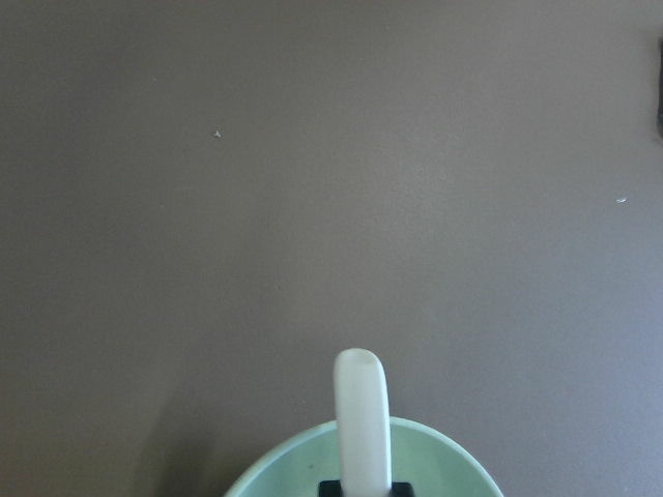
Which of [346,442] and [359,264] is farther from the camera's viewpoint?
[359,264]

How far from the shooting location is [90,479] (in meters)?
0.20

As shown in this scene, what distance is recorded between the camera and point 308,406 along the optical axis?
23.4cm

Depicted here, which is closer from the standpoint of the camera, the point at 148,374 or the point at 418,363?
the point at 148,374

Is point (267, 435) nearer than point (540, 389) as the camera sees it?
Yes

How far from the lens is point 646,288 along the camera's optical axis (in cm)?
33.6

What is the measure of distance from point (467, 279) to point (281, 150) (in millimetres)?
132

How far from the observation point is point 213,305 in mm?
231

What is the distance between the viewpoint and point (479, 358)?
275mm

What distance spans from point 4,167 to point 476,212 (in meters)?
0.25

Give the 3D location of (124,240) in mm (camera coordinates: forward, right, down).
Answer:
(224, -96, -5)

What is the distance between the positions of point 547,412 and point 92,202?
0.888 feet

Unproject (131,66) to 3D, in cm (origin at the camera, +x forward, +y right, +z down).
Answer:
(24.6, -10.3, -9.5)

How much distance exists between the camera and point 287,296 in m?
0.24

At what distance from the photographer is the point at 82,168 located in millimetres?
226

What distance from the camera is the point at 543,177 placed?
329mm

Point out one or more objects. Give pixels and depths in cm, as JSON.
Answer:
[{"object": "spoon handle", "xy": [359, 409], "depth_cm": 14.8}]

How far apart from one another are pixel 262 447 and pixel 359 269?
0.10 m
